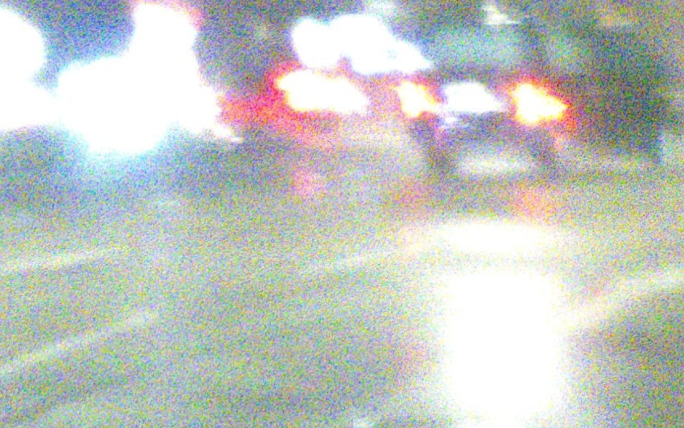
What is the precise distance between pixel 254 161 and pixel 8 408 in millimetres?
33659

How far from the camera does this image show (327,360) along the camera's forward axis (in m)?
13.9

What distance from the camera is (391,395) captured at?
12510mm

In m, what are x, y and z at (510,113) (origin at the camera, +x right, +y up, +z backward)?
(2.00, 1.18, -33.08)

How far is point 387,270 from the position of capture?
61.9 feet

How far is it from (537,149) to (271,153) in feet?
41.9

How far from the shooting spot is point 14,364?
13.3 meters

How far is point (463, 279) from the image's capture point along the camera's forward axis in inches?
725

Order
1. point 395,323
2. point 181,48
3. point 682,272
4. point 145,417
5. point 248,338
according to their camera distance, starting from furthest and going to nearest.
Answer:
1. point 181,48
2. point 682,272
3. point 395,323
4. point 248,338
5. point 145,417

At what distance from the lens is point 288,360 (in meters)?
14.0

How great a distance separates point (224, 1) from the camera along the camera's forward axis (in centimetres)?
4550

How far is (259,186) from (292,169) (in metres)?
0.61

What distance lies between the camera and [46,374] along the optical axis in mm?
13210

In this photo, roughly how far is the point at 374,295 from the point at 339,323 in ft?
5.05

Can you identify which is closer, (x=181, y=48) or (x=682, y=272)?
(x=682, y=272)

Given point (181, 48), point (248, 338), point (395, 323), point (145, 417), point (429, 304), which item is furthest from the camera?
point (181, 48)

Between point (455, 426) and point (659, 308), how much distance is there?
4.98 metres

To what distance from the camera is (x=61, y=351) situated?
1420cm

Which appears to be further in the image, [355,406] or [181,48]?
[181,48]

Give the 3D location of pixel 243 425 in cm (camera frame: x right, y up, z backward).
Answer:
(-41, -87, -1148)

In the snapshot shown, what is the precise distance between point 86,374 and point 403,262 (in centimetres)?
668

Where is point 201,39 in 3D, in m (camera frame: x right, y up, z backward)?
(-2.31, 2.85, -45.46)

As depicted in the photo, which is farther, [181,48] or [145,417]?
[181,48]
